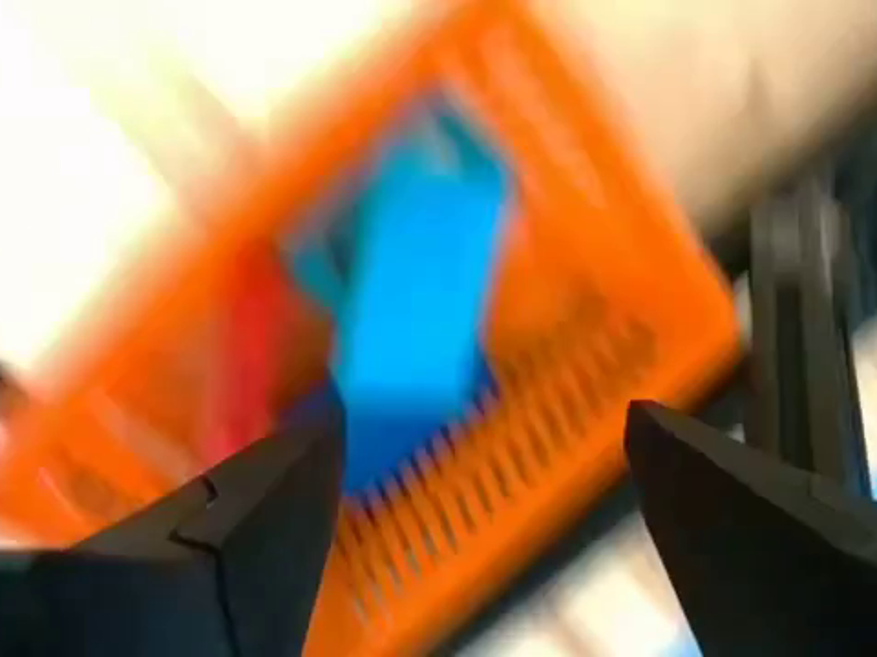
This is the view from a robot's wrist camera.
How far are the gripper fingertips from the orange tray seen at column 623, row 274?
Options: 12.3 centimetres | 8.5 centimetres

8.5 centimetres

